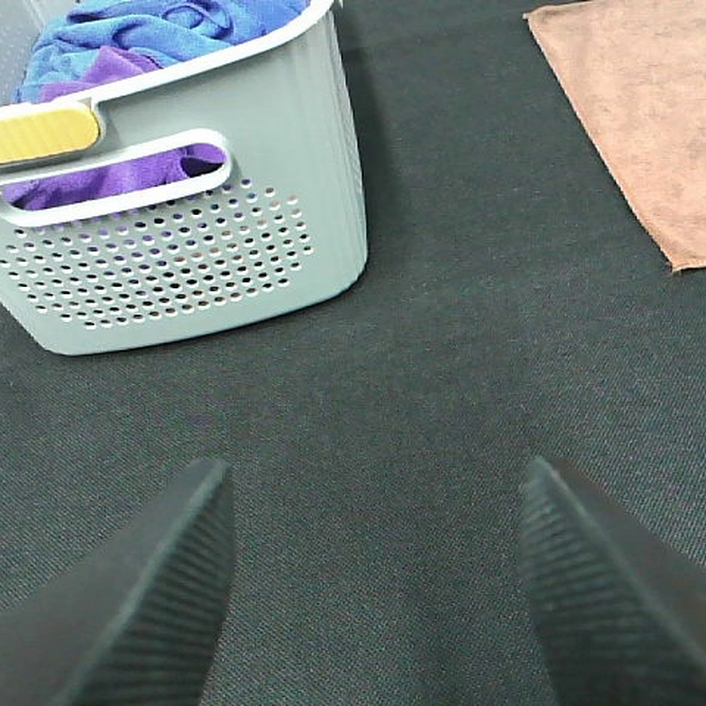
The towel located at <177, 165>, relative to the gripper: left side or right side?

Left.

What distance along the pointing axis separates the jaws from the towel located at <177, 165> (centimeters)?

Around 34.5 cm.

